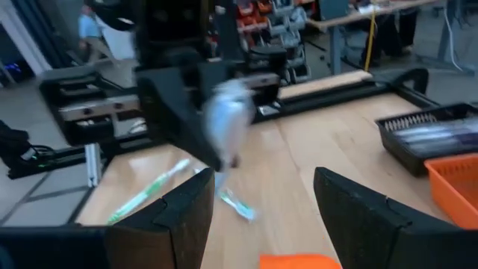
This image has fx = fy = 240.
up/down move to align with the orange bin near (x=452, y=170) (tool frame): down by 3.8 in
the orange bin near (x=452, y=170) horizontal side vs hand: right
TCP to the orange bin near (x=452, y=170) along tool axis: 7.0 in
